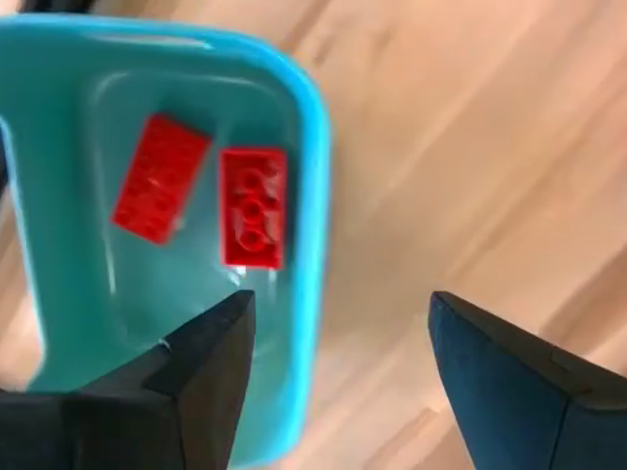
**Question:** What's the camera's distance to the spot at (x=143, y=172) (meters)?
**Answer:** 0.219

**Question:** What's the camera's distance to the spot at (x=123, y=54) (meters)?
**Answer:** 0.208

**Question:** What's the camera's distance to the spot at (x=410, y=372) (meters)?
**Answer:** 0.287

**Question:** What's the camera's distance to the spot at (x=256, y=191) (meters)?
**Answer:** 0.206

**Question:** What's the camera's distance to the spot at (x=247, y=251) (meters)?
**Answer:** 0.213

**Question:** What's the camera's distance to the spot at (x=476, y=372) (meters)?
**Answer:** 0.083

